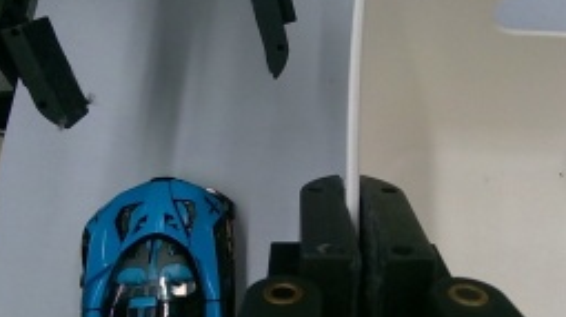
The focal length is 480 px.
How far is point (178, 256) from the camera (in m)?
0.216
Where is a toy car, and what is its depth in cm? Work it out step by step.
Pixel: (156, 242)
Edge pixels: (82, 273), (231, 276)
Span in the image = √((231 − 82)² + (276 − 273)²) = 149 px
Real span ≈ 6.7 cm
Distance = focal length × real span ÷ span in the image = 480 × 6.7 ÷ 149 = 21.6 cm
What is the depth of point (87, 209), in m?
0.251
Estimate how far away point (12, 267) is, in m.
0.243
